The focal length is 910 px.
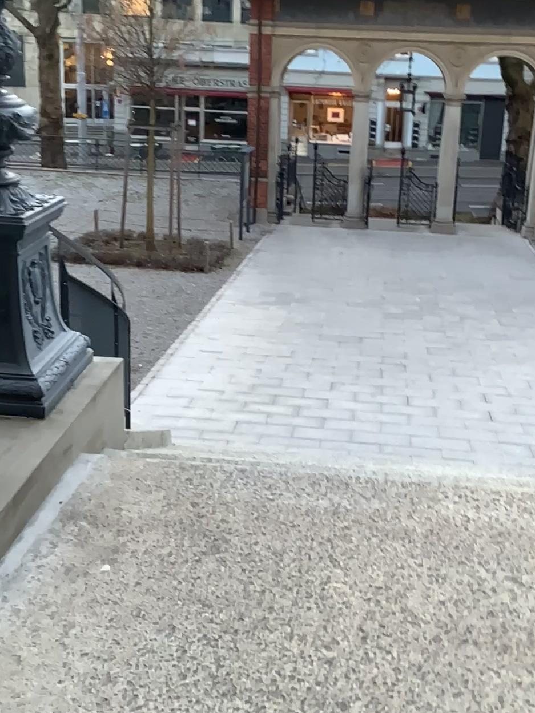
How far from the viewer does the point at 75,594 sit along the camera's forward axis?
8.95ft

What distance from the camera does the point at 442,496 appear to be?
3.36 metres

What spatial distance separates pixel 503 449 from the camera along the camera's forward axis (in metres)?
4.17

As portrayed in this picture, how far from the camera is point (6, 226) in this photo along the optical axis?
340 cm

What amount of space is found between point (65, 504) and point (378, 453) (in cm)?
160

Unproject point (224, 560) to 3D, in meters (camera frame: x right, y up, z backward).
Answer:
(-0.13, -0.64, -2.94)

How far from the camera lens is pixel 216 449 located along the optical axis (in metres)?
4.28

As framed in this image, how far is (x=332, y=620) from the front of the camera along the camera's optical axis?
2640mm

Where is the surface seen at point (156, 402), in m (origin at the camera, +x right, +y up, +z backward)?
(-0.60, -0.24, -4.96)

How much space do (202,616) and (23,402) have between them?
1258mm

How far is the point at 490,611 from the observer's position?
2.69 metres

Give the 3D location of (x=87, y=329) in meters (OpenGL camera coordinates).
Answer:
(-0.92, 0.14, -4.70)

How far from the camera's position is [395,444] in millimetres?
4357

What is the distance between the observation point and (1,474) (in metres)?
3.05
